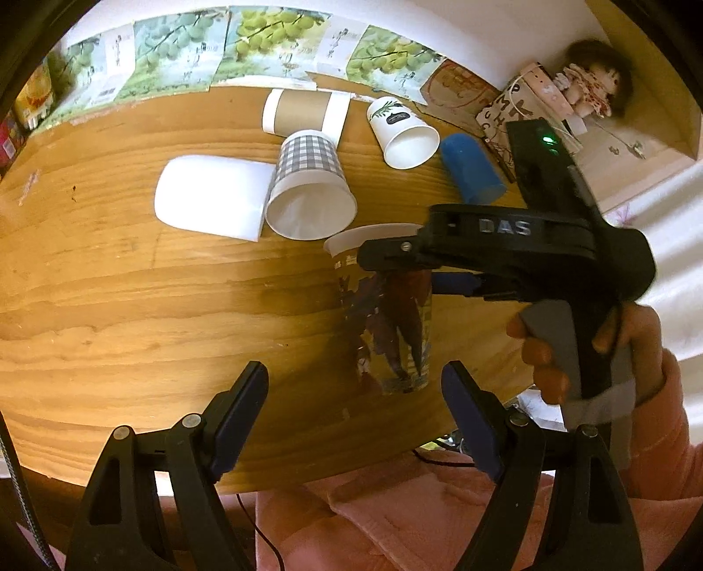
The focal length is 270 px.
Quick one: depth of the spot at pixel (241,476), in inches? 6.3 inches
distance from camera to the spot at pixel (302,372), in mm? 204 millimetres
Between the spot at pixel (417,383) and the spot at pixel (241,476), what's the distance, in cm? 15.4 centimetres
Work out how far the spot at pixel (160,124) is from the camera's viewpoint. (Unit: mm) 205 millimetres
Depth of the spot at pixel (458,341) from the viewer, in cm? 27.0 centimetres
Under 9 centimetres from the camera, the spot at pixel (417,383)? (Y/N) N
